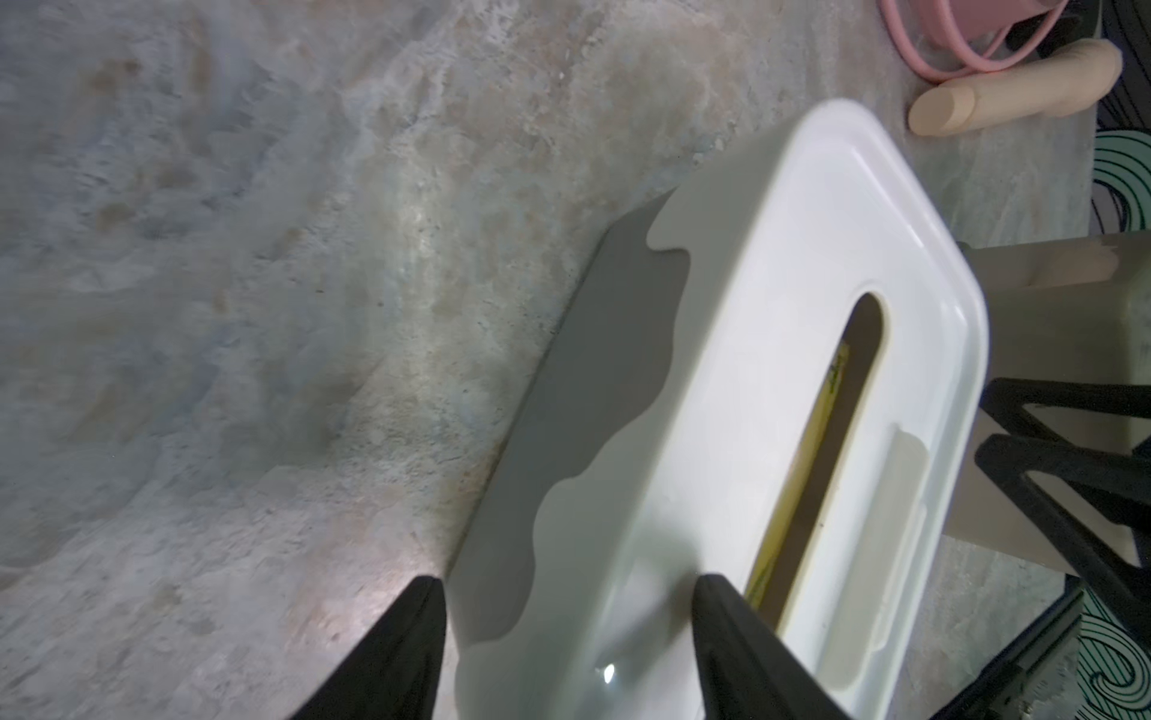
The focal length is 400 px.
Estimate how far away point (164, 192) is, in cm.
11.1
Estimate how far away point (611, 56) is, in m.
0.17
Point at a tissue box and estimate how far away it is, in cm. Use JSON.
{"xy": [778, 261], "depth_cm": 10.3}
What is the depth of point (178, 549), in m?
0.12
